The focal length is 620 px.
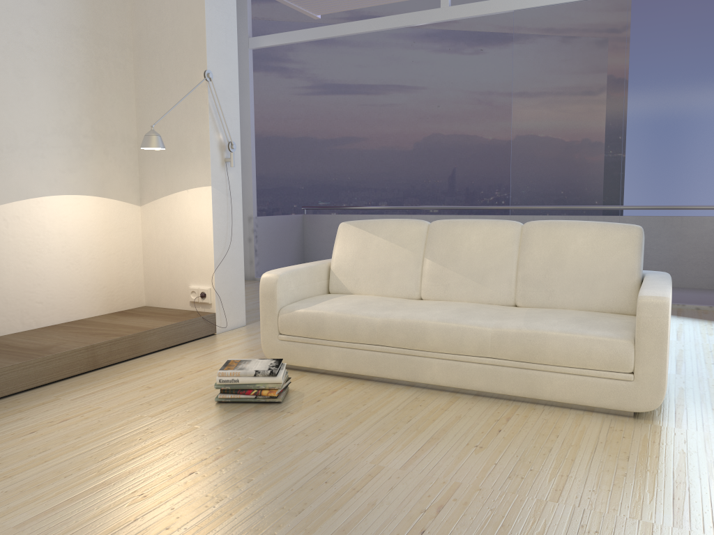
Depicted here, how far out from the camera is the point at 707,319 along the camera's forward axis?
4952 mm

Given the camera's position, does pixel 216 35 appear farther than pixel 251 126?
No

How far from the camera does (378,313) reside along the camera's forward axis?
3.37 meters

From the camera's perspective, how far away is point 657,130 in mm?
5401

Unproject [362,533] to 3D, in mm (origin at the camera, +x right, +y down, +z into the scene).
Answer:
(16, 793, 1845)

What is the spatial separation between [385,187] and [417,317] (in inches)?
324

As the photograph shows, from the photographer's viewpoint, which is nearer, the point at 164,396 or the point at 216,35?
the point at 164,396

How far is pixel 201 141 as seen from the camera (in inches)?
175

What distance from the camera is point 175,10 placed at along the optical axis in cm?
442

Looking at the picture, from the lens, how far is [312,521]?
191cm

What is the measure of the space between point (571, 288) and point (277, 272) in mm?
1657

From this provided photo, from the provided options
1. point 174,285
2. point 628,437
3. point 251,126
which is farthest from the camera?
point 251,126

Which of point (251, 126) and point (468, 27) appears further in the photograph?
point (468, 27)

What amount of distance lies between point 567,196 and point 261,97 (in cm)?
642

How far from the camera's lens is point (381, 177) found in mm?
11224

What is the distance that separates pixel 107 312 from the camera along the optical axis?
4.54 m

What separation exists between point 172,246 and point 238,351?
44.2 inches

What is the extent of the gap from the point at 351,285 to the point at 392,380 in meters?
0.84

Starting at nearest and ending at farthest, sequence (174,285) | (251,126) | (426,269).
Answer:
1. (426,269)
2. (174,285)
3. (251,126)

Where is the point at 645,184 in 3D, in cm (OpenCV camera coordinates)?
(256, -74, 549)

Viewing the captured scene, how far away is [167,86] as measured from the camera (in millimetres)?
4531

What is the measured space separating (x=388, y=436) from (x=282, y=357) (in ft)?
3.87

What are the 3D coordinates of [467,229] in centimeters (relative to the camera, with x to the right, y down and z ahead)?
(66, -23, 370)
